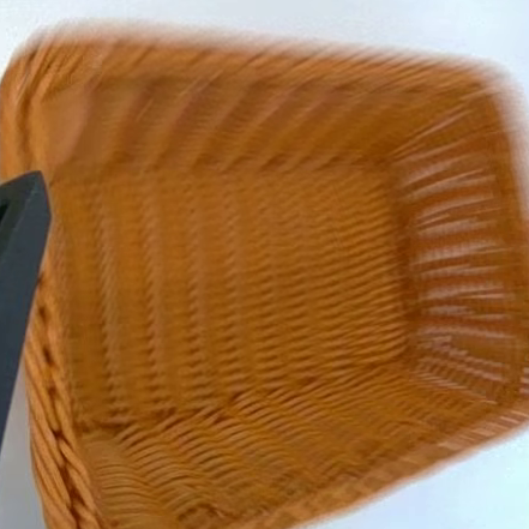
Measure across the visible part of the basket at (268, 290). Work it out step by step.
True span ~ 20.4 cm
Edge pixels: (250, 41), (308, 525)
Apparent span = sqrt((308 - 250)**2 + (525 - 41)**2) = 487 px
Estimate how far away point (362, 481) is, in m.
0.340
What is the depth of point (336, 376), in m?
0.439
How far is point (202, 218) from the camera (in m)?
0.402
